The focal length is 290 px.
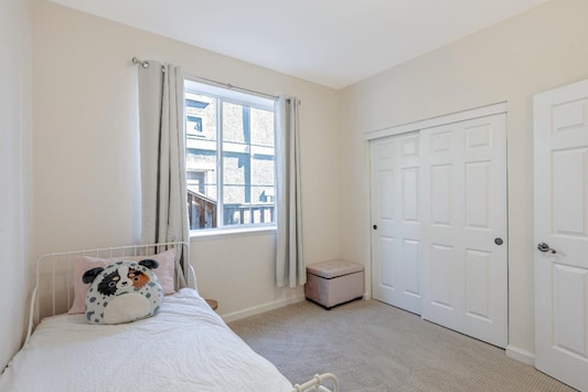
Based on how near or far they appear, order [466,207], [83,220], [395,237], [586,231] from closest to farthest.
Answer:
[586,231], [83,220], [466,207], [395,237]

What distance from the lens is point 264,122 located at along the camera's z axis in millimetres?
3398

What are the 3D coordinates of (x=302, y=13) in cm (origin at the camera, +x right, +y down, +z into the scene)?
(7, -142, 223)

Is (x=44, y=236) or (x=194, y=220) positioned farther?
(x=194, y=220)

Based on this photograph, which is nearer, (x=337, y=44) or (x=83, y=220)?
(x=83, y=220)

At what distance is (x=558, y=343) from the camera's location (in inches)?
76.4

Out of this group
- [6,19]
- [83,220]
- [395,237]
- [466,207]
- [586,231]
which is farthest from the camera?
[395,237]

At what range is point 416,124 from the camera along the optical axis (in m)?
2.96

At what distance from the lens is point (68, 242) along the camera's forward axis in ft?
7.05

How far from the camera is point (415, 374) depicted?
2036 mm

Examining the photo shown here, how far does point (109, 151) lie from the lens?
2313mm

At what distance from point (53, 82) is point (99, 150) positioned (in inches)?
21.5

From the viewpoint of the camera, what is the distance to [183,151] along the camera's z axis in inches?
101

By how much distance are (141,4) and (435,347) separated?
141 inches

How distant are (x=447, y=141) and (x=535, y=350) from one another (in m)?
1.82

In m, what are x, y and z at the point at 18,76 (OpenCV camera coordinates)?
(-1.62, -0.70, 1.71)

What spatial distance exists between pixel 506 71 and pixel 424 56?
80cm

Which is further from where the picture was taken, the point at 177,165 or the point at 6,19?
the point at 177,165

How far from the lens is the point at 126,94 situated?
7.85ft

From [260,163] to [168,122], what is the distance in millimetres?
1166

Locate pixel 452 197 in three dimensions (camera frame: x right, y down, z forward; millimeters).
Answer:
(1527, 11, 2709)

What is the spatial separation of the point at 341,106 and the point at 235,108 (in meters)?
1.45

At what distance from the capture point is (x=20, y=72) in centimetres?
175
